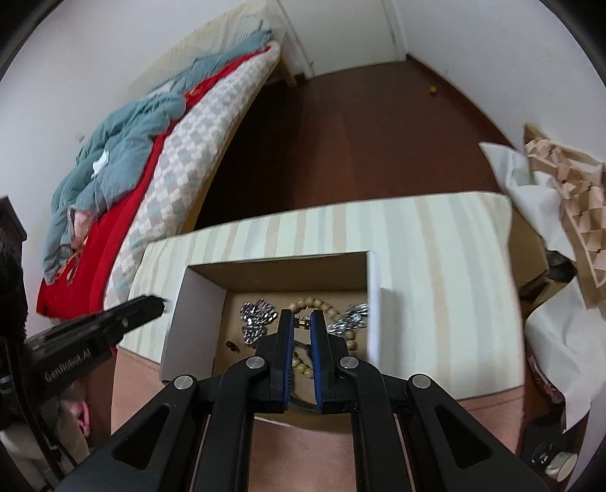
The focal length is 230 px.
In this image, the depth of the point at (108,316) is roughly 11 cm.
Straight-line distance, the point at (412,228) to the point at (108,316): 28 cm.
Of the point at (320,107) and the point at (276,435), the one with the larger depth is the point at (320,107).
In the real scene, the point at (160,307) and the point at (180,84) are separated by 204 cm, point to point.
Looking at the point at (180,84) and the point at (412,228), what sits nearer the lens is the point at (412,228).
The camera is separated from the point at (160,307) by 15 cm.
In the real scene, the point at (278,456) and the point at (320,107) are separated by 160 cm, point to point.
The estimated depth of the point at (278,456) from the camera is 16 cm.
